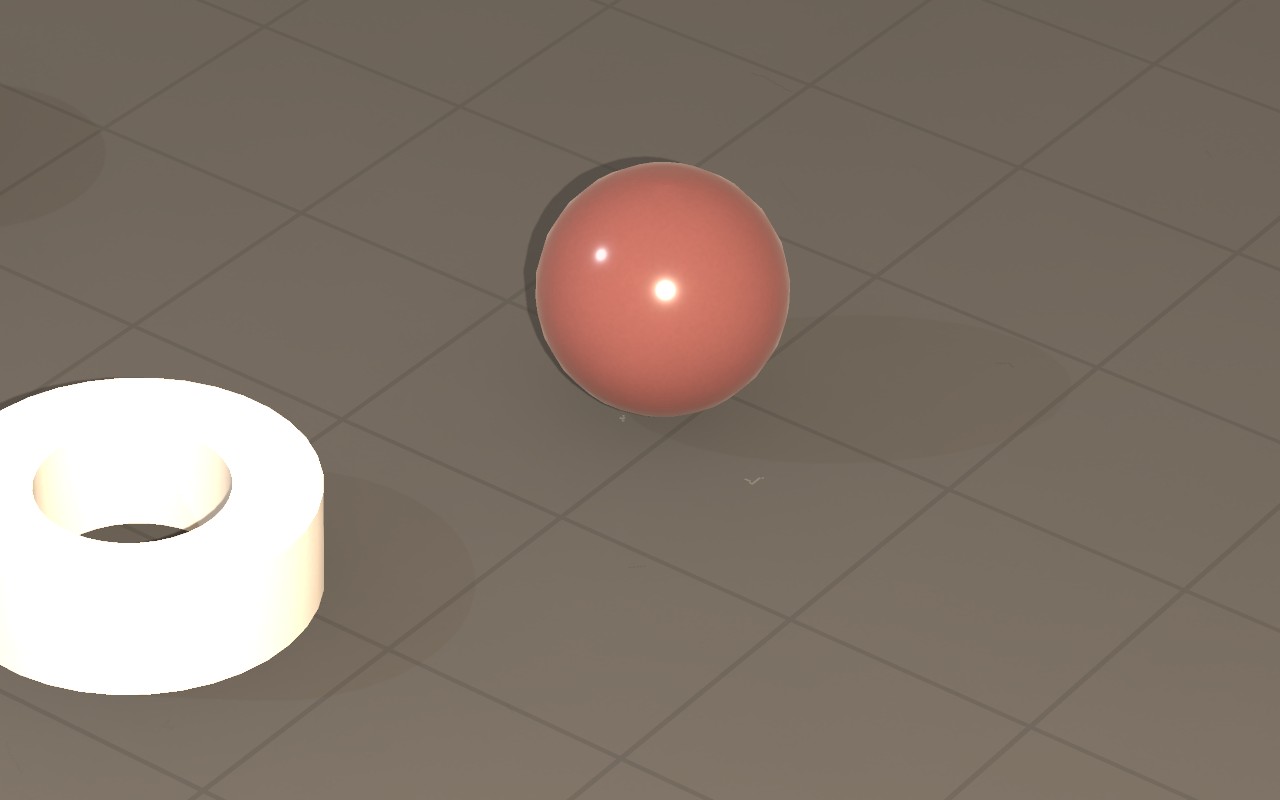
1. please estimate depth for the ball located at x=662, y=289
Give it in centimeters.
around 95.8 centimeters
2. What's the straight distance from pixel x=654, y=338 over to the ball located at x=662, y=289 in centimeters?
around 0.8 centimeters
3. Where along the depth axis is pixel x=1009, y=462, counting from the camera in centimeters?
around 97.7 centimeters
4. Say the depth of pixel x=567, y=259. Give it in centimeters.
around 96.6 centimeters
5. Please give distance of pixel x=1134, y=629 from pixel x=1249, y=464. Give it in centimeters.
around 5.2 centimeters
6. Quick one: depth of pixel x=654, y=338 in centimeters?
around 96.0 centimeters
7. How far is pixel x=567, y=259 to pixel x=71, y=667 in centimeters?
around 11.3 centimeters
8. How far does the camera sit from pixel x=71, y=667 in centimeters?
around 91.7 centimeters
